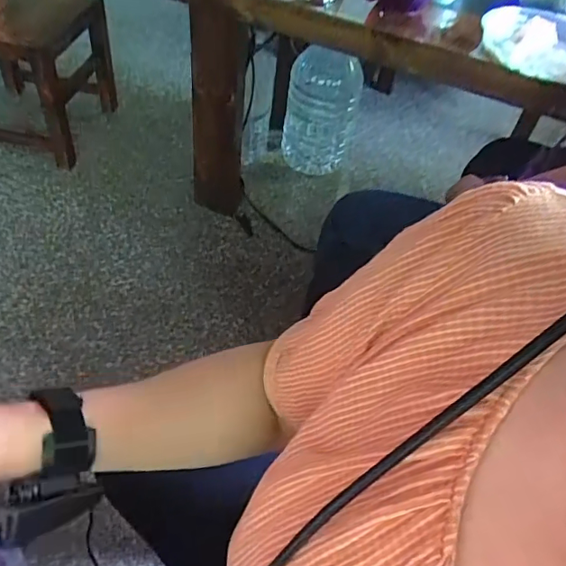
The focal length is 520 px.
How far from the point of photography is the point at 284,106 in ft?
5.64

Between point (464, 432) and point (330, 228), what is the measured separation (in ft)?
2.42

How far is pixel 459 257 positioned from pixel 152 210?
1.45m

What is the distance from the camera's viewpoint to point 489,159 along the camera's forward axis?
126.8 centimetres

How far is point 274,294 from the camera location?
1.43 meters

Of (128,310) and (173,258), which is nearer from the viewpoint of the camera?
(128,310)

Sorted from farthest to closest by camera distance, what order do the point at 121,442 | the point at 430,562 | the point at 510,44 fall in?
the point at 510,44 > the point at 121,442 > the point at 430,562

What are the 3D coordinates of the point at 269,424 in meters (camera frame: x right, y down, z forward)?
(-0.012, 0.119, 0.434)

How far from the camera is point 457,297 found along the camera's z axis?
251mm

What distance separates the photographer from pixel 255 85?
153.9 cm

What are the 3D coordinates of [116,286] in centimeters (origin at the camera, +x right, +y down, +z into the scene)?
(-45.1, 0.9, 140.7)

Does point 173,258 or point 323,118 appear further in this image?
point 323,118

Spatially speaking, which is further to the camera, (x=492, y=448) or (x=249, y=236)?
(x=249, y=236)

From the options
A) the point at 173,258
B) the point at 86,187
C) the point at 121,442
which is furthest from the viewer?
the point at 86,187

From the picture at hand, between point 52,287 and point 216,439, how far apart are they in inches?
43.73

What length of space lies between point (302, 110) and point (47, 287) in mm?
937

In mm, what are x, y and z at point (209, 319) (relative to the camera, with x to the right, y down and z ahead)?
(-195, 97, 1379)

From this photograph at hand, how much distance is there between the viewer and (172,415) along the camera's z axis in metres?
0.40

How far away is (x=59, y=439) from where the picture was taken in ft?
1.10

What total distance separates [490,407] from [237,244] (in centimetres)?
138.9

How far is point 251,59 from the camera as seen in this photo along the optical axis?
1420 mm

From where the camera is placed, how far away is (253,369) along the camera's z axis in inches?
16.77

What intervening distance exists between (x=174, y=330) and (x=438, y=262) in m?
1.15
